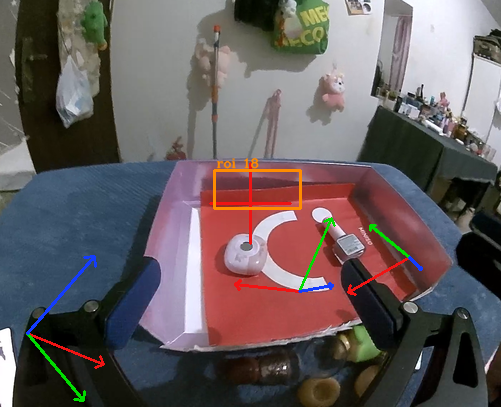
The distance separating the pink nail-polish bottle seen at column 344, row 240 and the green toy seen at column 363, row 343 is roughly 140 mm.
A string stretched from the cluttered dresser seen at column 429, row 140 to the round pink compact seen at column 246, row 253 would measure 1258 mm.
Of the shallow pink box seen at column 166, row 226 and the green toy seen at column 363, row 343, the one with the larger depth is the shallow pink box.
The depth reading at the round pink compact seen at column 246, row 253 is 231 mm.
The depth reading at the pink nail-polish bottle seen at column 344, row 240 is 260 mm.
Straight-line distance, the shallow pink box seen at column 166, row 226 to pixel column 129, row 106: 1327 mm.
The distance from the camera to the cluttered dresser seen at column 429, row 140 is 883 mm.
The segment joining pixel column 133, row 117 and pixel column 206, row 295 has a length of 1401 mm.
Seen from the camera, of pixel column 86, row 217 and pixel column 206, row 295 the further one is pixel column 86, row 217.
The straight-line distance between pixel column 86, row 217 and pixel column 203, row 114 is 1160 mm.
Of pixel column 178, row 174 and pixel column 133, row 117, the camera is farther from pixel column 133, row 117.
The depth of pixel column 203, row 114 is 1275 mm.
